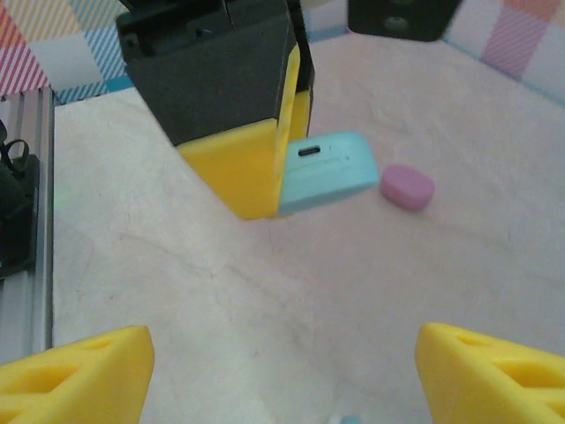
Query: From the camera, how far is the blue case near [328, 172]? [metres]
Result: about 0.131 m
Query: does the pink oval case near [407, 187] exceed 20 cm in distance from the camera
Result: yes
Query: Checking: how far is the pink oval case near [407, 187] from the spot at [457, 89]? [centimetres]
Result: about 27.9 cm
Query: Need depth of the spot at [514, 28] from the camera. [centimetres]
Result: about 56.1 cm
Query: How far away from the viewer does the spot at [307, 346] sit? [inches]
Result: about 11.6 in
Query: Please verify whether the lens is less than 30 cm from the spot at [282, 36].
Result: yes
